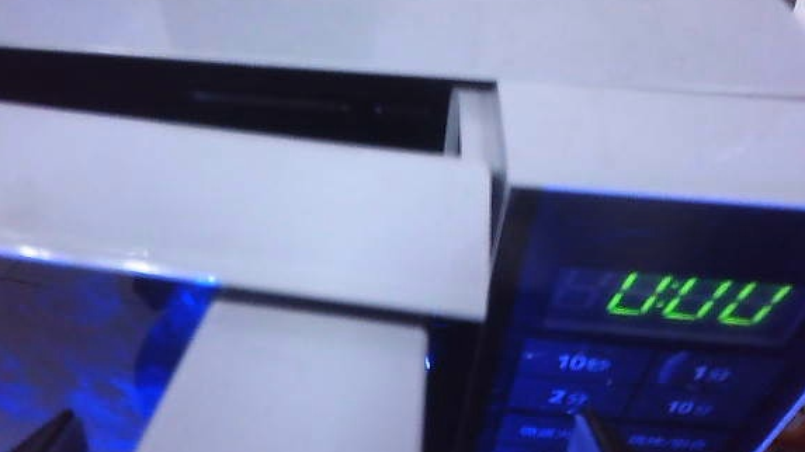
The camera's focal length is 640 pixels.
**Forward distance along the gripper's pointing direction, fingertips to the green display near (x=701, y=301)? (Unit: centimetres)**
3.1 cm.

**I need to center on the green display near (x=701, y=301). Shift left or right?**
Right.

